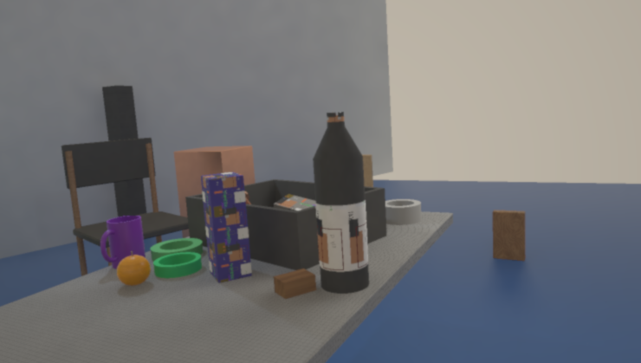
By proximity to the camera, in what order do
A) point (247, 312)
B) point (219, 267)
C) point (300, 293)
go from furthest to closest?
point (219, 267), point (300, 293), point (247, 312)

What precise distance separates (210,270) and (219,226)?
118 mm

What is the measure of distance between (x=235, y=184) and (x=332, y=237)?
0.736 ft

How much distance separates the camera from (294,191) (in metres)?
1.340

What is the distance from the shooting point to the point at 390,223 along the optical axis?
49.91 inches

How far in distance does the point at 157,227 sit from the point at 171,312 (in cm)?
143.1

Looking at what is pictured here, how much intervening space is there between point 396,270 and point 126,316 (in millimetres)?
488

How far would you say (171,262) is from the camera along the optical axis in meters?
1.031

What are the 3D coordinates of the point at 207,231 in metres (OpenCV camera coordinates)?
(-0.225, 0.100, 0.945)

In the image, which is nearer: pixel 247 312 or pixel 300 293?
pixel 247 312

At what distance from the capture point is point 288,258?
3.162ft

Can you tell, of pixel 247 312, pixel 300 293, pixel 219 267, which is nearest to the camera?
pixel 247 312

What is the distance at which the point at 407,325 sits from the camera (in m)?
2.031

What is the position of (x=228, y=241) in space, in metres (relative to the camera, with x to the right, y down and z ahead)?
(-0.177, 0.115, 0.908)

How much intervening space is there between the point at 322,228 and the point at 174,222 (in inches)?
61.57

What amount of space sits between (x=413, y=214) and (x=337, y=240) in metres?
0.504

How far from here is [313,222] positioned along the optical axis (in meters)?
0.961

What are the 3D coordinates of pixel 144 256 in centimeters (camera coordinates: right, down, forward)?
(-39.6, 16.7, 106.8)

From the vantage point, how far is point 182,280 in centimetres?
94.0

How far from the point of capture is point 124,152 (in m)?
2.358

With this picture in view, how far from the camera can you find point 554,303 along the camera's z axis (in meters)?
2.143

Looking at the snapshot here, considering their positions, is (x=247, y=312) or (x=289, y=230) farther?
(x=289, y=230)
